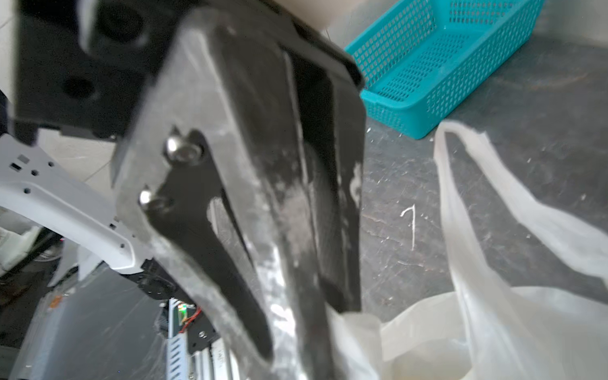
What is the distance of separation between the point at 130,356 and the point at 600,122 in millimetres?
810

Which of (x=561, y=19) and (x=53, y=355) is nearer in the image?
(x=561, y=19)

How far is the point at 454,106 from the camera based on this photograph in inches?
17.83

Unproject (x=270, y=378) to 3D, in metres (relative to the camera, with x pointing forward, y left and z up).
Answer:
(0.068, 0.008, -0.044)

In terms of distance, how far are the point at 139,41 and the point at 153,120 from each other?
15 mm

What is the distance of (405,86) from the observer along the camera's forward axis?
0.560m

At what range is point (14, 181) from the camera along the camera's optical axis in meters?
0.285

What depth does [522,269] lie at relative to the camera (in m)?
0.290

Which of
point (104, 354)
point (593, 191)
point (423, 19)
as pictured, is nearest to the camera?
point (593, 191)

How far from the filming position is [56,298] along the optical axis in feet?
2.495

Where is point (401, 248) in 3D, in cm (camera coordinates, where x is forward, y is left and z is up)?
(37.3, -13.8, -7.6)

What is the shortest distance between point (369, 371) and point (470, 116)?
47.9 centimetres

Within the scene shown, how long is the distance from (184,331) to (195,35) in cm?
52.2

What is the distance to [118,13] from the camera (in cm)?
5.1

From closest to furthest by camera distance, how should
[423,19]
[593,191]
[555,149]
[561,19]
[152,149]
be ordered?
[152,149] → [593,191] → [555,149] → [561,19] → [423,19]

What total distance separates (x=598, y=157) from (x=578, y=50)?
208 mm

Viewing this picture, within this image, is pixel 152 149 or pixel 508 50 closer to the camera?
pixel 152 149

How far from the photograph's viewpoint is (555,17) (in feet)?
1.485

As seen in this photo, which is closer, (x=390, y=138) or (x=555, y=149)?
(x=555, y=149)

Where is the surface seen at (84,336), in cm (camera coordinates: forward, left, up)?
(60.5, 47.5, -29.6)

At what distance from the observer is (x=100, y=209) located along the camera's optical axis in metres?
0.354

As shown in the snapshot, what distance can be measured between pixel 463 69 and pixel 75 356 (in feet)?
2.910

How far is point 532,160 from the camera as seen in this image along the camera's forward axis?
1.149 ft
